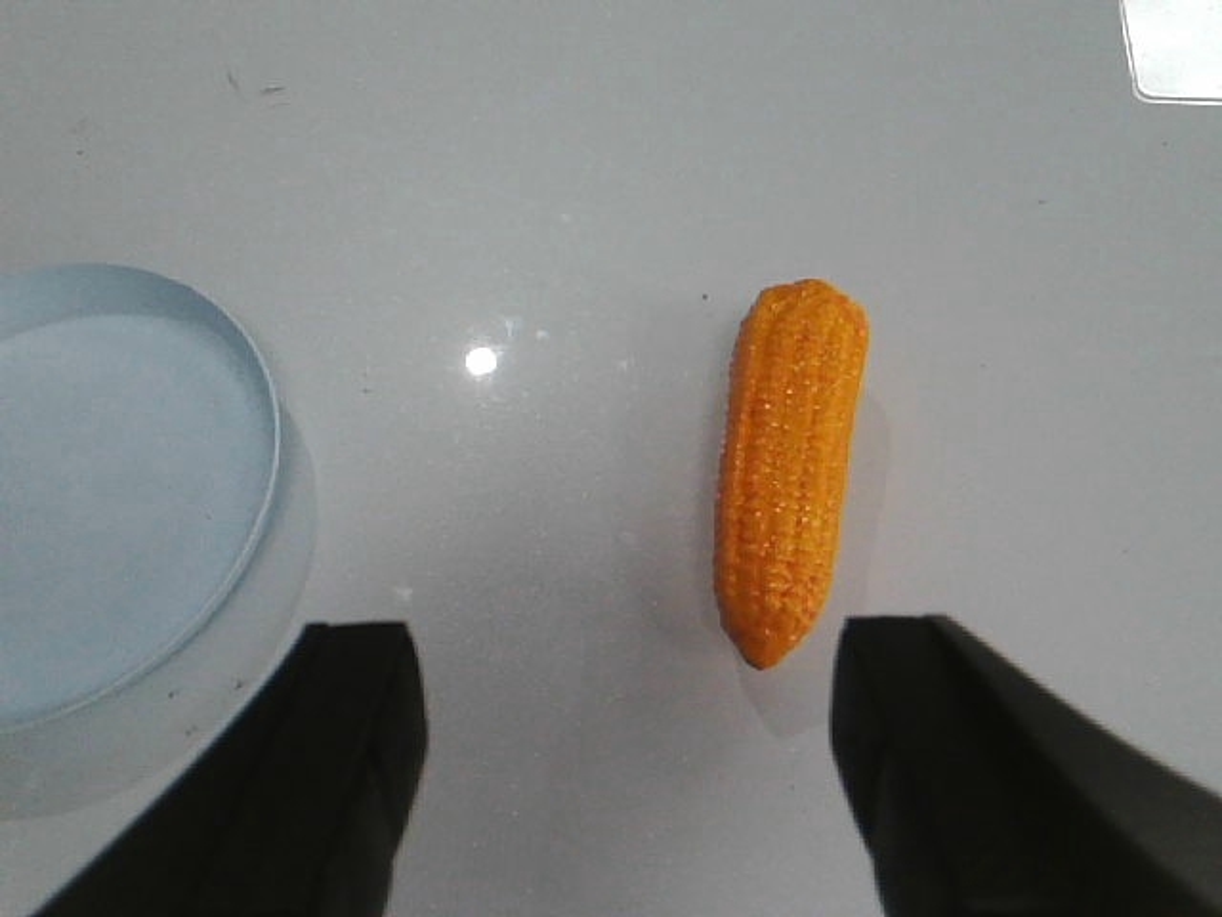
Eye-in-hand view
<question>What's the straight distance from the corn at pixel 799,352 over to the plate at pixel 138,396? No need to be exact.</question>
<answer>Measured in 3D, the distance from the corn at pixel 799,352 to the plate at pixel 138,396 is 26 centimeters.</answer>
<question>Confirm or deny: the corn at pixel 799,352 is wider than 3 centimeters. (Y/N)</question>
<answer>Y.</answer>
<question>Seen from the camera, which is farther off, the plate at pixel 138,396 or the corn at pixel 799,352?</question>
<answer>Of the plate at pixel 138,396 and the corn at pixel 799,352, the more distant from the viewpoint is the plate.</answer>
<question>What does the corn at pixel 799,352 measure lengthwise? No need to be exact.</question>
<answer>Taking its longest dimension, the corn at pixel 799,352 measures about 13 centimeters.</answer>
